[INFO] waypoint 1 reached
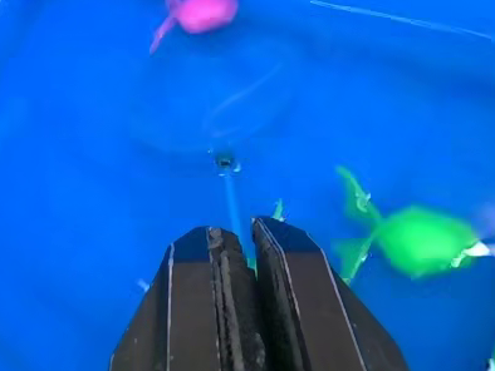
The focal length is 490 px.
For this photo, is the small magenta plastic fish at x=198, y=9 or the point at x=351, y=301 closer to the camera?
The point at x=351, y=301

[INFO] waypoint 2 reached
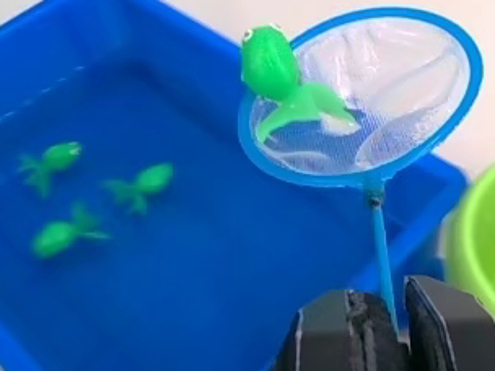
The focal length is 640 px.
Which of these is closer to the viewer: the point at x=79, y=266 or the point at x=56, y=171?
The point at x=79, y=266

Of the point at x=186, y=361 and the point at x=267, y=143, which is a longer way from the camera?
The point at x=186, y=361

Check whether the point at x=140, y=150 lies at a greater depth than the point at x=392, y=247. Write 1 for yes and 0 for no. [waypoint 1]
1

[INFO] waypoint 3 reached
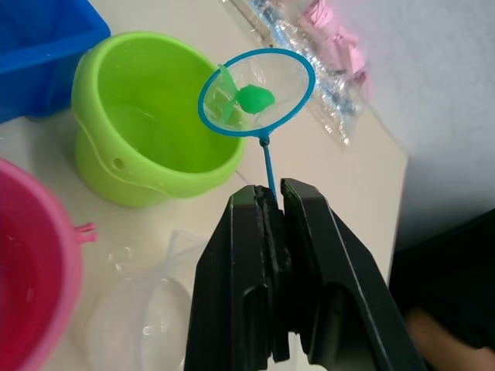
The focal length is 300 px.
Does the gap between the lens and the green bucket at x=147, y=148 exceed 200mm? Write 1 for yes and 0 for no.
1

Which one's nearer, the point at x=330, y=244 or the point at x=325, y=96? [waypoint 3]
The point at x=330, y=244

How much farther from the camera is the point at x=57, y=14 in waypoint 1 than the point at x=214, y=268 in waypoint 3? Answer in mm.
160mm

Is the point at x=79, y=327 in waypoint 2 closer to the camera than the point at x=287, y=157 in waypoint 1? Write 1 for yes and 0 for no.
0

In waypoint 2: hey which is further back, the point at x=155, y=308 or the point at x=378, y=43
The point at x=155, y=308

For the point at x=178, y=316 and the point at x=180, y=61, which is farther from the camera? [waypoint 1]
The point at x=180, y=61

